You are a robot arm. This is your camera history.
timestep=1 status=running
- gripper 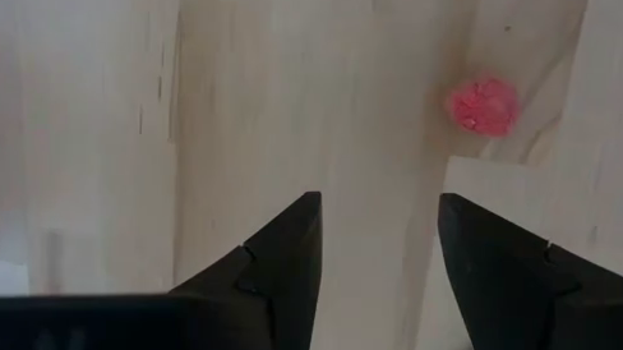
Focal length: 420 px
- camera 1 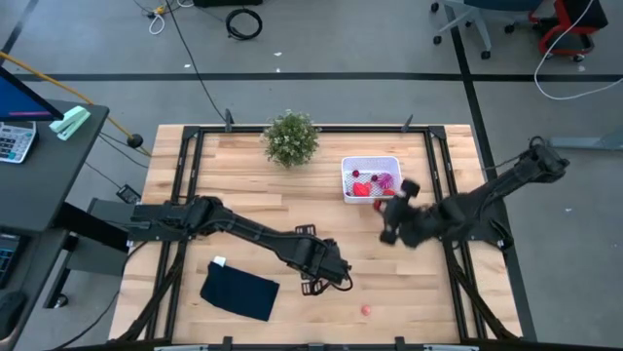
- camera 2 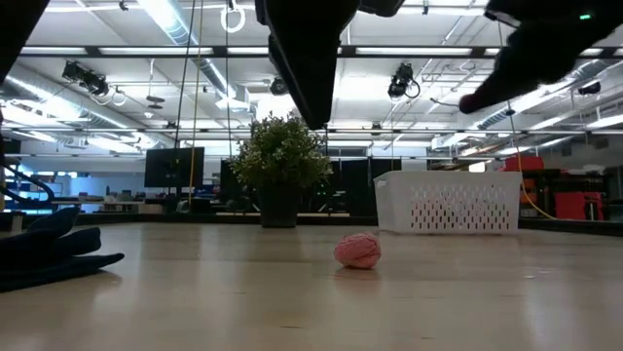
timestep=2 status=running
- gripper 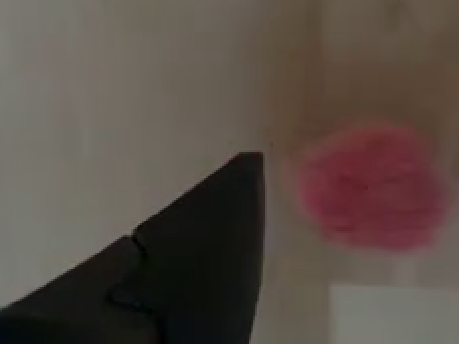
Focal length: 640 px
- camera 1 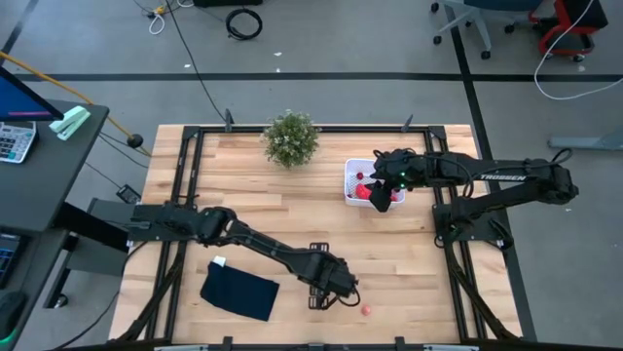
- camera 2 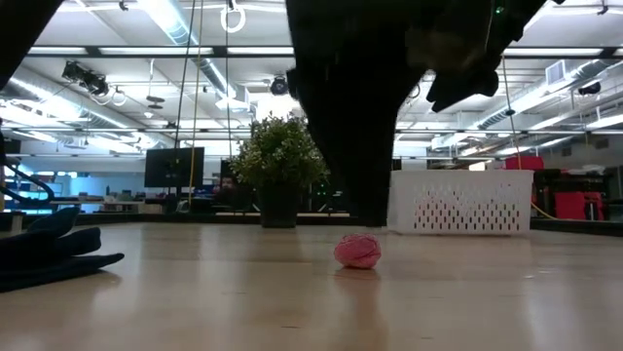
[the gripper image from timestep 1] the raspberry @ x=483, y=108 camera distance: 7.0 inches
